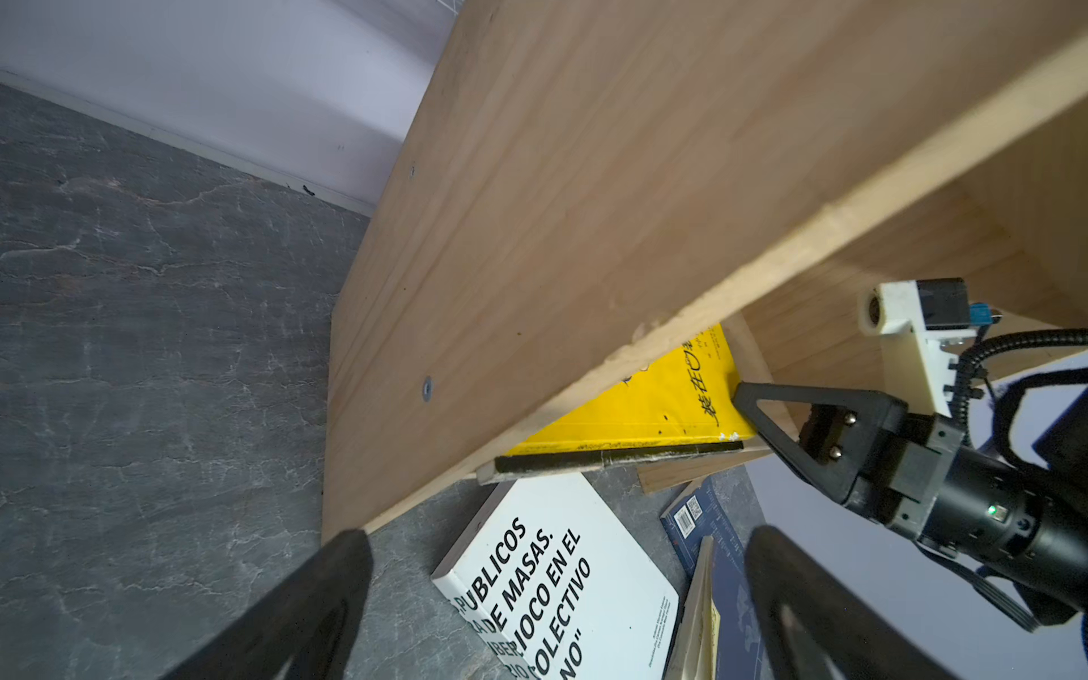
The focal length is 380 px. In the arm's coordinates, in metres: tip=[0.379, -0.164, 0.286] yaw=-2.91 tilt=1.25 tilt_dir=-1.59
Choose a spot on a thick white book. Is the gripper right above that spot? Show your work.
Thick white book: pixel (545, 574)
Where the gripper would land: (307, 635)
Offset right in the picture ≈ 0.167 m
Offset up in the picture ≈ 0.043 m
Picture right, in the arm's axes = (cos(yaw), sin(yaw)) = (cos(-2.91), sin(-2.91)) = (-0.973, -0.230)
Picture up, in the arm's axes = (-sin(yaw), cos(yaw)) = (0.230, -0.973)
Move = offset right × picture right + offset up × picture up = 0.167 × (-0.973, -0.230) + 0.043 × (0.230, -0.973) = (-0.153, -0.080) m
Goal = tip + move = (0.379, -0.164) + (-0.153, -0.080) = (0.226, -0.244) m
Distance to move = √((-0.153)² + (-0.080)²) = 0.173 m
Lined up (within 0.02 m)? 0.173 ≥ 0.02, so no
